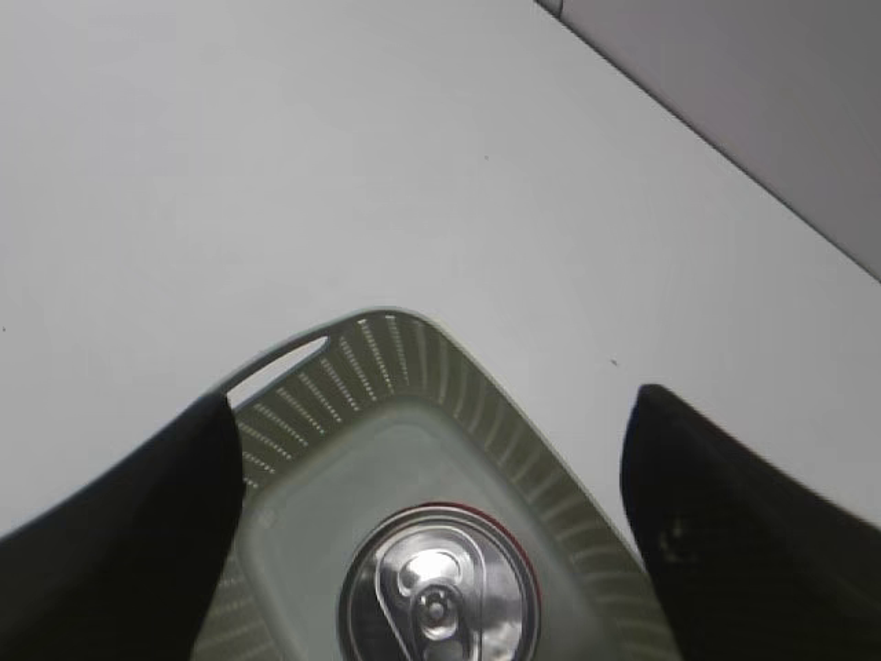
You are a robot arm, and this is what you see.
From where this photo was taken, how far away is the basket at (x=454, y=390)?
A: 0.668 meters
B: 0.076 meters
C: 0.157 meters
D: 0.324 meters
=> D: 0.324 meters
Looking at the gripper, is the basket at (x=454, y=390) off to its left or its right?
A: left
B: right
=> B: right
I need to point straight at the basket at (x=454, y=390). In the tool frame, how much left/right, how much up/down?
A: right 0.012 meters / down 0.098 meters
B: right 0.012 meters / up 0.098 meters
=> A: right 0.012 meters / down 0.098 meters
